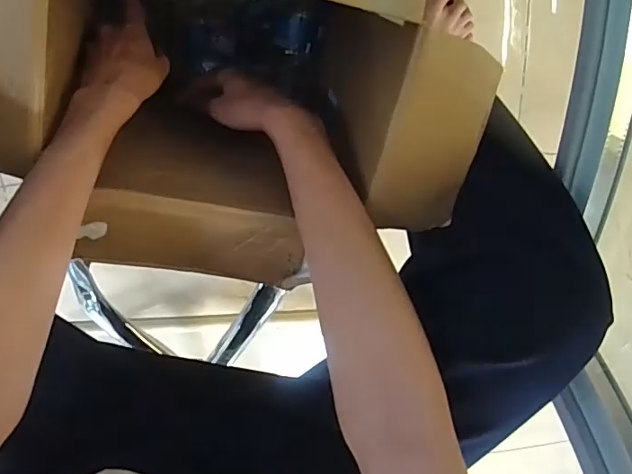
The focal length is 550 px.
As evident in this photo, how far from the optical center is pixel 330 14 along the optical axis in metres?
0.59

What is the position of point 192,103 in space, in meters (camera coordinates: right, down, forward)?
(-0.119, -0.136, 0.539)

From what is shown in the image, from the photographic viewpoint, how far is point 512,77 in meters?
0.79

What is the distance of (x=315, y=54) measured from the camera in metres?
0.62

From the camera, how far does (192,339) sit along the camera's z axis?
942 millimetres

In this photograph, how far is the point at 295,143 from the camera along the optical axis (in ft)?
1.39

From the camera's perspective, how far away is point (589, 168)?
1.336 ft

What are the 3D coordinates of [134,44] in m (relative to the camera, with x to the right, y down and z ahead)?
(-0.147, -0.172, 0.442)

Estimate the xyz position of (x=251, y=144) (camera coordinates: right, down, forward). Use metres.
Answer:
(-0.059, -0.088, 0.522)

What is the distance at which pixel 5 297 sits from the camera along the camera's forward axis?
271 millimetres

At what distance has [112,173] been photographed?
414mm

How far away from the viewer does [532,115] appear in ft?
2.64
